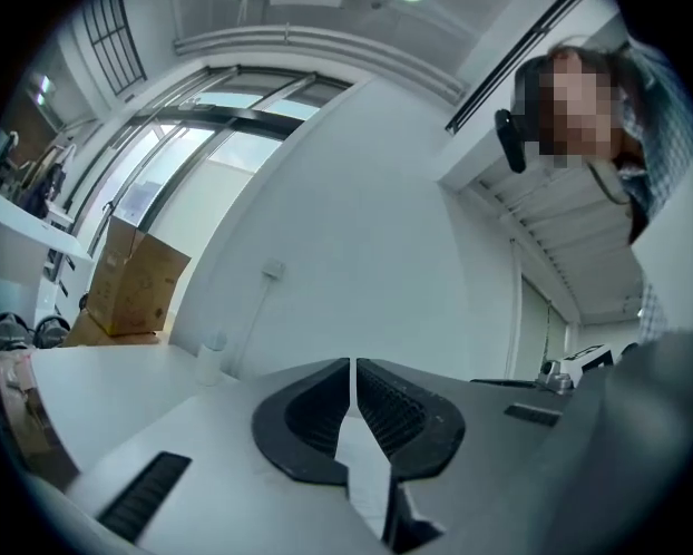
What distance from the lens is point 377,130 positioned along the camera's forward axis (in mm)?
1165

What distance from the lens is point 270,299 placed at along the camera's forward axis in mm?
738

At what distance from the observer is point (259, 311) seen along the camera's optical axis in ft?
2.350

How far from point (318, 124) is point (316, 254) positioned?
3.628 ft

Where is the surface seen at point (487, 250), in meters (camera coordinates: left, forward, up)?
(-1.196, 1.167, 0.235)

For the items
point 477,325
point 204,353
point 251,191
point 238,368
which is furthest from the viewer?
point 477,325

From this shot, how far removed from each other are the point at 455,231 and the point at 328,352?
1189 mm

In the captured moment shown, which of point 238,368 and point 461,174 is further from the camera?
point 461,174

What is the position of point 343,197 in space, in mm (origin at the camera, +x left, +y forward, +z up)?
(18, 935, 469)

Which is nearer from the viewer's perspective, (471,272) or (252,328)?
(252,328)

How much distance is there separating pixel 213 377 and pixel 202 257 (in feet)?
1.814

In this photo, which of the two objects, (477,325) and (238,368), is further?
(477,325)

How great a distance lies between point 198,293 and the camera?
2.125ft

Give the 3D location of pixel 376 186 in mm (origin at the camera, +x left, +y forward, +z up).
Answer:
(-189, 1006, 591)

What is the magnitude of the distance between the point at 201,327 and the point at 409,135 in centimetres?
212.7

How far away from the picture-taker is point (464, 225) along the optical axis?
1.142 m

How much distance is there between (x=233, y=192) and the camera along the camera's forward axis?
1134 mm

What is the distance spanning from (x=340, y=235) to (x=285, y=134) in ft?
4.330

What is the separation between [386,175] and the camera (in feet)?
3.450

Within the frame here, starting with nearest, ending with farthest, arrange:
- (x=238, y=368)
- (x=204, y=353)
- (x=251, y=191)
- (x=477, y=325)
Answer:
(x=204, y=353), (x=238, y=368), (x=251, y=191), (x=477, y=325)

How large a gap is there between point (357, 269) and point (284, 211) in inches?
19.51

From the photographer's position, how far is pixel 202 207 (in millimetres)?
1056

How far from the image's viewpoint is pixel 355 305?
821 millimetres
